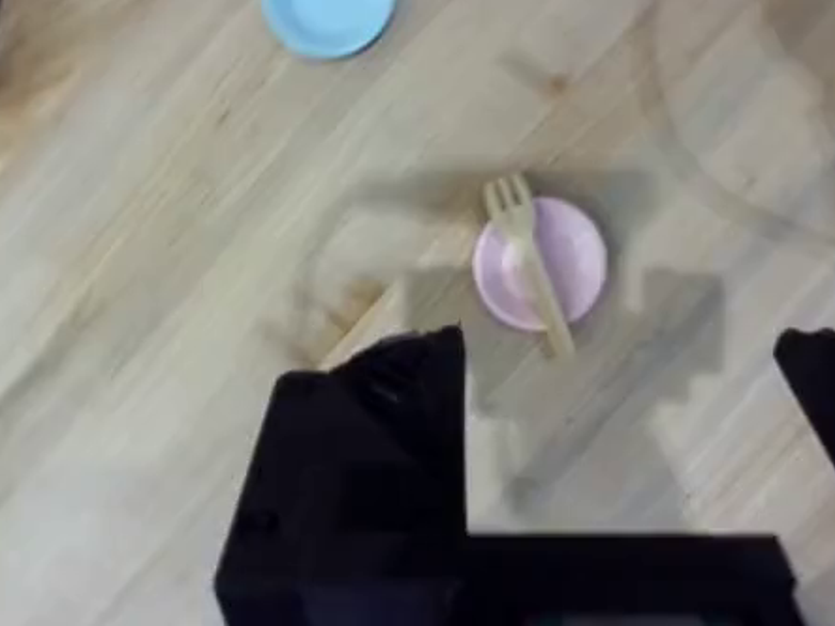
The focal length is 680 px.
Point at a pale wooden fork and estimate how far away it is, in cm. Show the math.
Position in the image: (506, 192)
Endpoints: (501, 179), (561, 358)
Span in pixels = √((561 - 501)² + (358 - 179)²) = 189 px
Physical span ≈ 11.5 cm
Depth = focal length · physical span / span in pixels = 680 · 11.5 / 189 = 41.4 cm
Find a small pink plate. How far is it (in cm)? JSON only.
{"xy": [567, 230], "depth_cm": 41.4}
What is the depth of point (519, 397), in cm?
42.8
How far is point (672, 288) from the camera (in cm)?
42.2
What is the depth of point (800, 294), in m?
0.421
